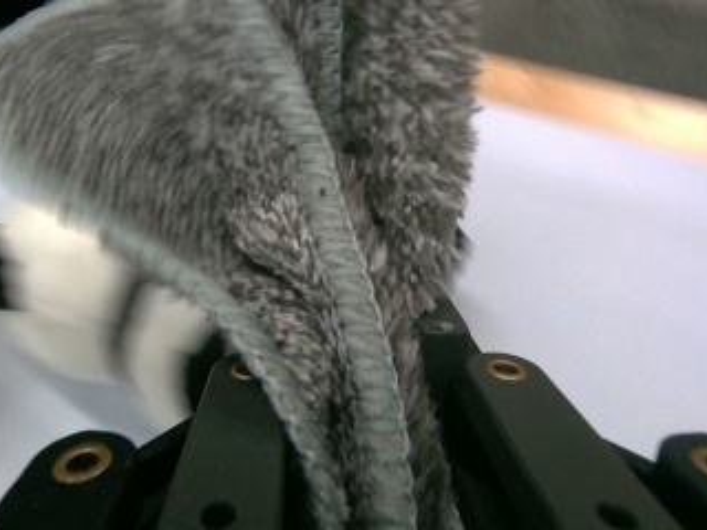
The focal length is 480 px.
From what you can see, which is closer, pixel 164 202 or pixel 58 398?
pixel 164 202

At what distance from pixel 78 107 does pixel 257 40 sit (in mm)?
36

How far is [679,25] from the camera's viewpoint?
1369mm

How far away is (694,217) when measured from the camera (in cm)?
29.5

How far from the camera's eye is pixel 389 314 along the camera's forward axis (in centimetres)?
8.2

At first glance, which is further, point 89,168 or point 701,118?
point 701,118

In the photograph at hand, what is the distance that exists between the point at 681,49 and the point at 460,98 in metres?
1.587

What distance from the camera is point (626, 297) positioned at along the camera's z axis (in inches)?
10.88

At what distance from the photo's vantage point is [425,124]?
0.087m

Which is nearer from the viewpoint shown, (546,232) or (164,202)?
(164,202)

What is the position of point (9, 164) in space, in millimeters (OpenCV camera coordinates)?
(-63, -19, 82)

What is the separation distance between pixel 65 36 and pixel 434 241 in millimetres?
78

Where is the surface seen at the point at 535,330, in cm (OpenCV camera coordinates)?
(9.9, 3.6, 27.3)

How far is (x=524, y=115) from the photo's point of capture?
1.128ft

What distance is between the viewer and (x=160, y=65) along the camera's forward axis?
3.27 inches

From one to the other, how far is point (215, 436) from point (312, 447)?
0.014 metres

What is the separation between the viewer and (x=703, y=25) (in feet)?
4.450

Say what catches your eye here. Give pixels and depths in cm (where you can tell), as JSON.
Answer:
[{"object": "cloth", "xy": [286, 199], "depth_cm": 8.0}, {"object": "panda", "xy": [80, 310]}]
